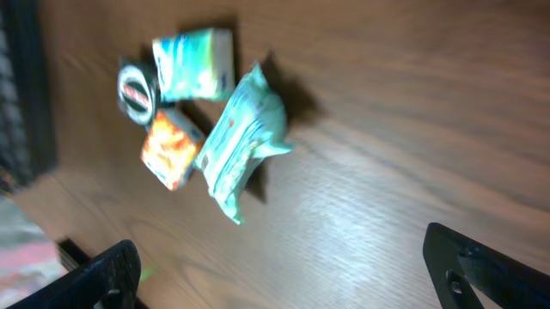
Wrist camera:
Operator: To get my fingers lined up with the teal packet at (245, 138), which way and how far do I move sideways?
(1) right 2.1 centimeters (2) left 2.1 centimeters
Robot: 2
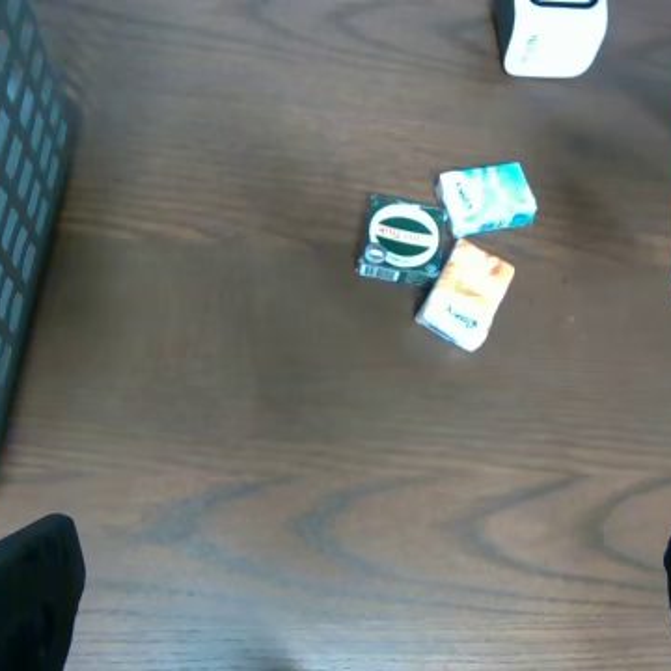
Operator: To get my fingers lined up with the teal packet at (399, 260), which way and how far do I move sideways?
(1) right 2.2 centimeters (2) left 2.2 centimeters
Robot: 1
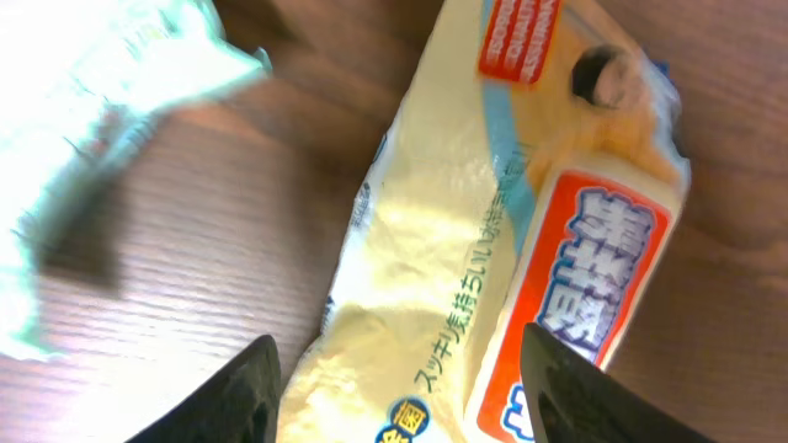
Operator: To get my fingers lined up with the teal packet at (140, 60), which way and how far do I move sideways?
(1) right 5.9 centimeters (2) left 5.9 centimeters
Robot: 2
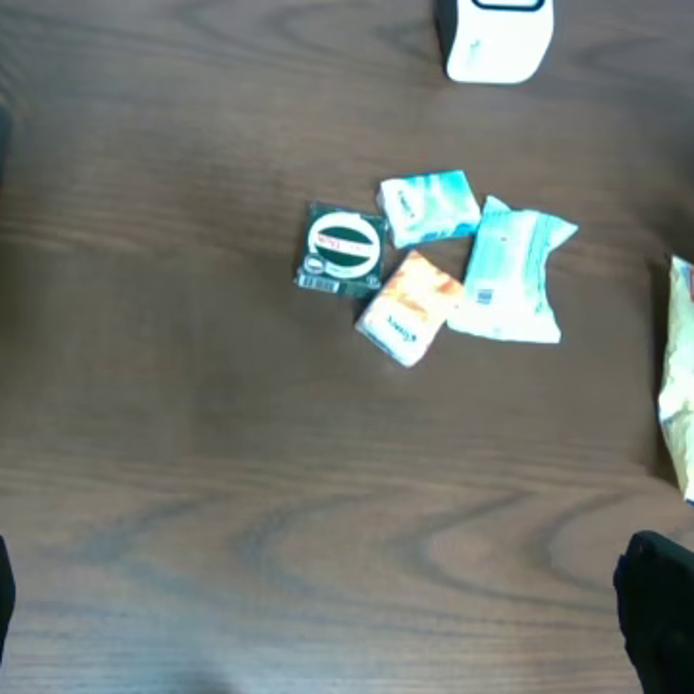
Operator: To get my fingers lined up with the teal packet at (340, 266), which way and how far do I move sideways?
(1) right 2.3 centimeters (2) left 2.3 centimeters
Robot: 1
